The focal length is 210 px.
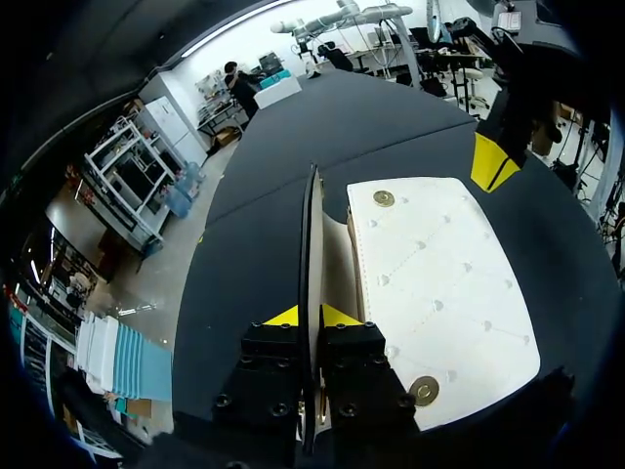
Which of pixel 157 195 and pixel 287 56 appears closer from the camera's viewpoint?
pixel 157 195

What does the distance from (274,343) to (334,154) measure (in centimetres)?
39.8

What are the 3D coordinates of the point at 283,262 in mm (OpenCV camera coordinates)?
(-39, 40, 282)

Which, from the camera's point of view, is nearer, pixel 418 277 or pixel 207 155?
pixel 418 277

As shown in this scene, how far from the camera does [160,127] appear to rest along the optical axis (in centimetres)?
288.9

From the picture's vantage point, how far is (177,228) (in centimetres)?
260.8

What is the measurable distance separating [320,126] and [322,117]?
0.081 m

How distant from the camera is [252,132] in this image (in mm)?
845

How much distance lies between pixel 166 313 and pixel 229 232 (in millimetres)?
1883

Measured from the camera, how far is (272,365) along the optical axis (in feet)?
0.224

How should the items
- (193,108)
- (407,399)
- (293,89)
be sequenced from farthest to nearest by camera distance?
(193,108) > (293,89) > (407,399)

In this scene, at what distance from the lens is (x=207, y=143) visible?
170.41 inches

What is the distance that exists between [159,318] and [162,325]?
14.0 cm

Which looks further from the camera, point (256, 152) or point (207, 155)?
point (207, 155)

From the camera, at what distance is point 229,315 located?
0.857 feet

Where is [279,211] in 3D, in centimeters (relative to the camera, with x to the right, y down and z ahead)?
(-5.7, -3.8, 35.9)

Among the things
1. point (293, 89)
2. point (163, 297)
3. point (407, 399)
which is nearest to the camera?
point (407, 399)

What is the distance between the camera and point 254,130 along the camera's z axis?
2.804 feet

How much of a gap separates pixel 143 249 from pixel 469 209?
3.714 meters

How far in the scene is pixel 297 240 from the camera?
29.8 cm

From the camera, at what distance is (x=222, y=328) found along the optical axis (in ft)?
0.821

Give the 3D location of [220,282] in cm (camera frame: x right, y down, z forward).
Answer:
(-15.1, 8.2, 31.0)

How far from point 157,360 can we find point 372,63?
20.200 ft
